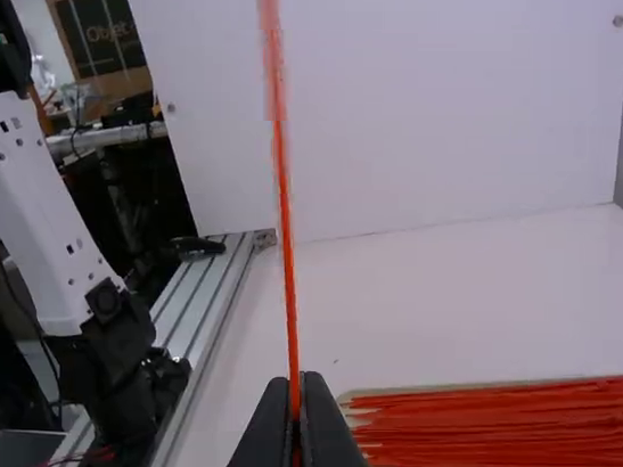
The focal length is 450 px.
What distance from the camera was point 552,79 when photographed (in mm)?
733

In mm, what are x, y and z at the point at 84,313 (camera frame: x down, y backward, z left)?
(68, -366, 190)

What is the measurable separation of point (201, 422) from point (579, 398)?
0.40m

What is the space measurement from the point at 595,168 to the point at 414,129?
32.3 cm

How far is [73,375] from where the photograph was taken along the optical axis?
1.251 ft

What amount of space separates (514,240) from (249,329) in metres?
0.46

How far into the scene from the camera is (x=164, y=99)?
0.79m

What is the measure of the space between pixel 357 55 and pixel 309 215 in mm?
299

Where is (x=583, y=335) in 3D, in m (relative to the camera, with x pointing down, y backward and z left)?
(0.120, -0.534, -0.321)

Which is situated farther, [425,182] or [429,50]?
[425,182]

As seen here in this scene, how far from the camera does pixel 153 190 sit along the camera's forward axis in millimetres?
1941

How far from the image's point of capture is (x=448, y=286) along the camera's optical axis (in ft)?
2.20

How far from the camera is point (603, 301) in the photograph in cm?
58.3

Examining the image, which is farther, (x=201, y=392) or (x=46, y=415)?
(x=46, y=415)

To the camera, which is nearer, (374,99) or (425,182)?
(374,99)

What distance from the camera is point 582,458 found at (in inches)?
15.40

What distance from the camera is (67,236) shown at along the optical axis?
14.13 inches

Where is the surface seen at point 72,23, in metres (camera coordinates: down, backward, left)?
(-1.194, -2.468, 1.359)

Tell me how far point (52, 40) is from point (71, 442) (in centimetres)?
307.5

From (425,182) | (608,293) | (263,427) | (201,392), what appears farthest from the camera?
(425,182)

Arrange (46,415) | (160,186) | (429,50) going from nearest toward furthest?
(429,50) → (46,415) → (160,186)

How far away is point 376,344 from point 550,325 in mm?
215

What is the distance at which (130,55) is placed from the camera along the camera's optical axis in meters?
2.50
